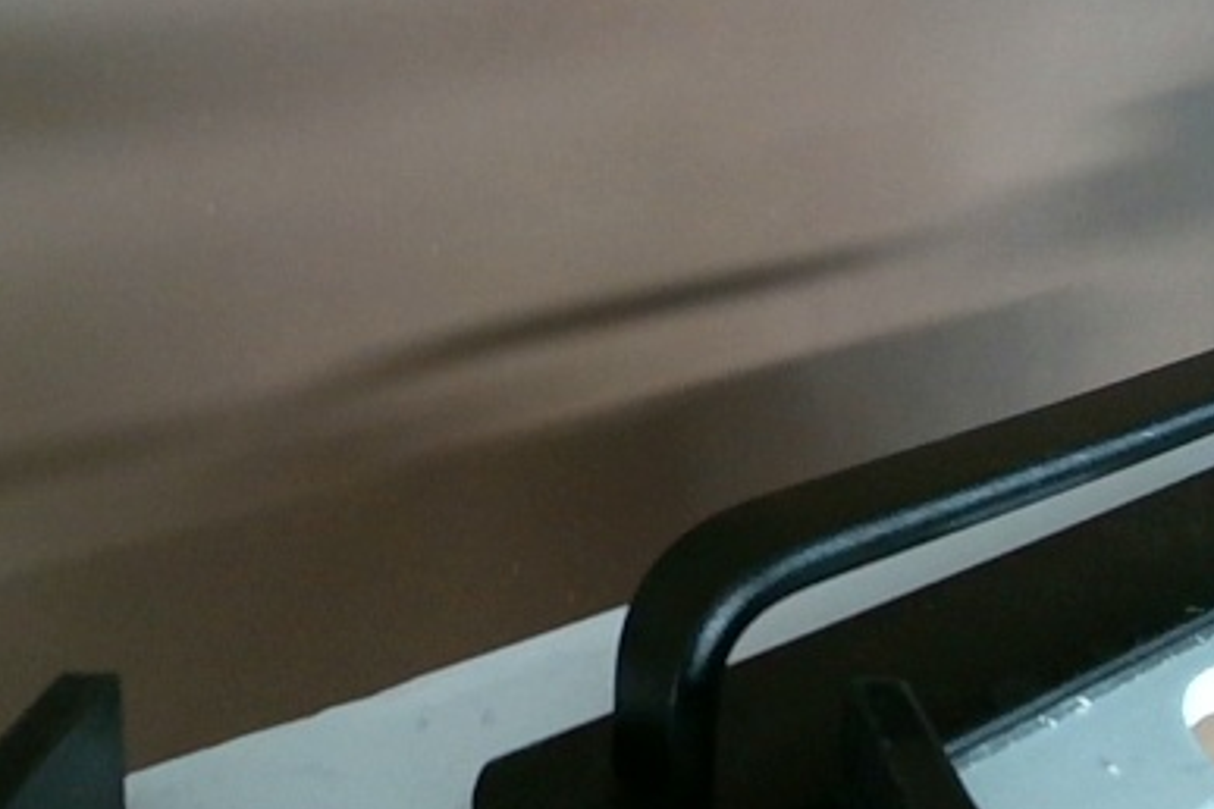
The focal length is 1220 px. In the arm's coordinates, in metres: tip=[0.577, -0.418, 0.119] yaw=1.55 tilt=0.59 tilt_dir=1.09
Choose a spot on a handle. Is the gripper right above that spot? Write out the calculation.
Handle: pixel (1021, 484)
Going straight down, the gripper lands at: (482, 705)
Offset right in the image ≈ 0.067 m
Offset up in the image ≈ 0.027 m
Image right, in the arm's axes = (cos(yaw), sin(yaw)) = (cos(1.55), sin(1.55)) = (0.021, 1.000)
Image up, in the arm's axes = (-sin(yaw), cos(yaw)) = (-1.000, 0.021)
Move = offset right × image right + offset up × image up = 0.067 × (0.021, 1.000) + 0.027 × (-1.000, 0.021) = (-0.026, 0.068) m
New position = tip + move = (0.577, -0.418) + (-0.026, 0.068) = (0.551, -0.350) m
Distance to move = √((-0.026)² + 0.068²) = 0.073 m
Lined up (within 0.02 m)? 0.073 ≥ 0.02, so no
